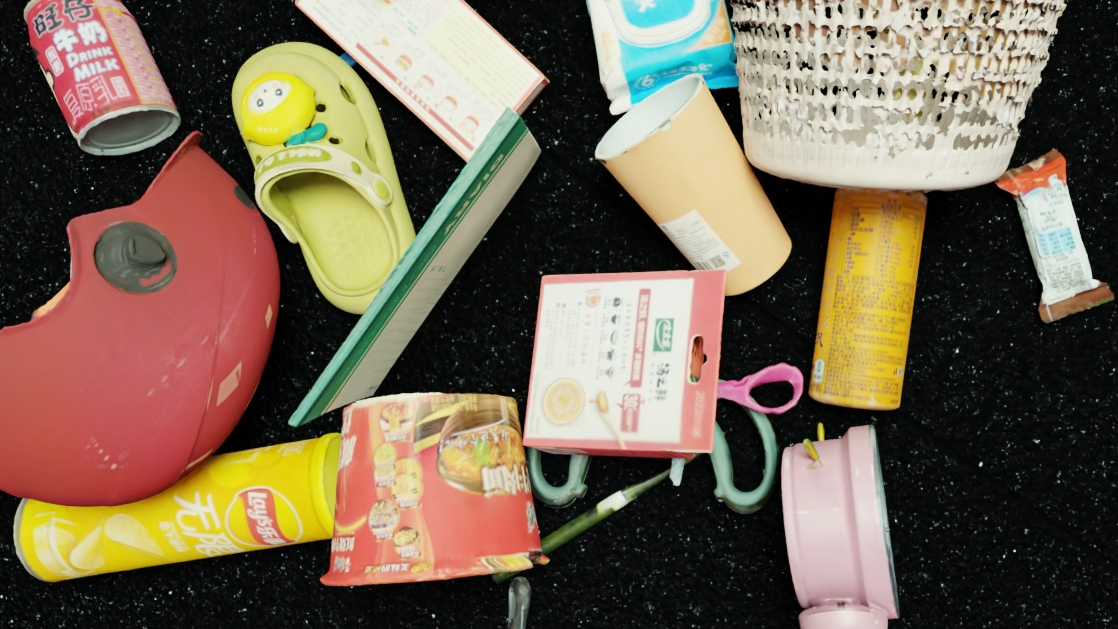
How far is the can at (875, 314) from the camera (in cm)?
58.7
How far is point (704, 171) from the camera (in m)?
0.530
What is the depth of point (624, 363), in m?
0.554
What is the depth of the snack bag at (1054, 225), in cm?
59.3
